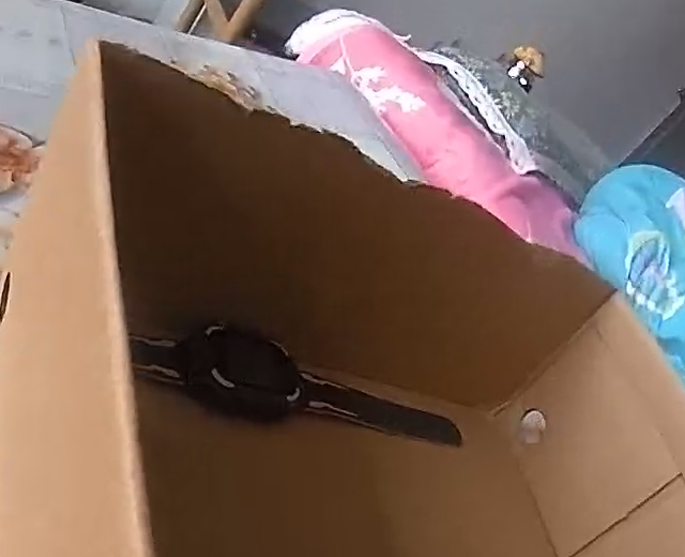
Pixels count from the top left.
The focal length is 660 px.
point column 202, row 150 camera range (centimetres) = 22.2
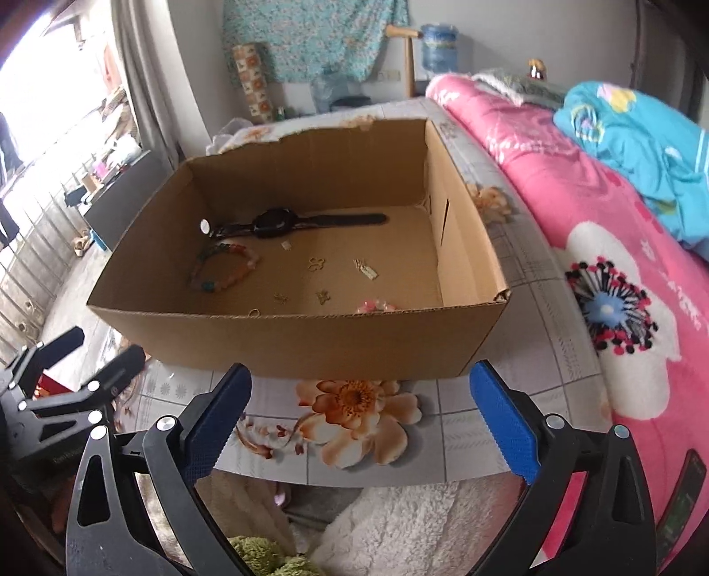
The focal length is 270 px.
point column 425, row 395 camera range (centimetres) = 18.1
